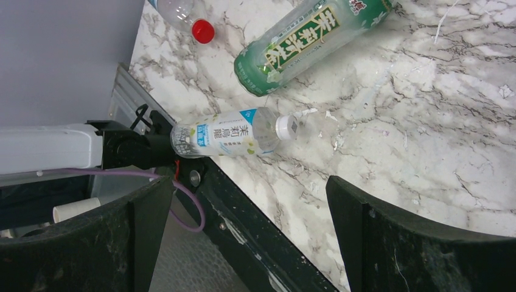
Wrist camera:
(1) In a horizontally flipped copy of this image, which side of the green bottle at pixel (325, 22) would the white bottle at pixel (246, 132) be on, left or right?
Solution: Right
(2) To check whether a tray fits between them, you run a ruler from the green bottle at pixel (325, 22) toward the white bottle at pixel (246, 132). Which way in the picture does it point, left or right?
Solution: Left
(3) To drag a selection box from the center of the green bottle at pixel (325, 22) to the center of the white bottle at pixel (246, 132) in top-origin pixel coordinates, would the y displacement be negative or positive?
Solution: Positive
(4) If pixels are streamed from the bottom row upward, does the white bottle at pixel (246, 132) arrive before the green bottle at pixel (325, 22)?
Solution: Yes
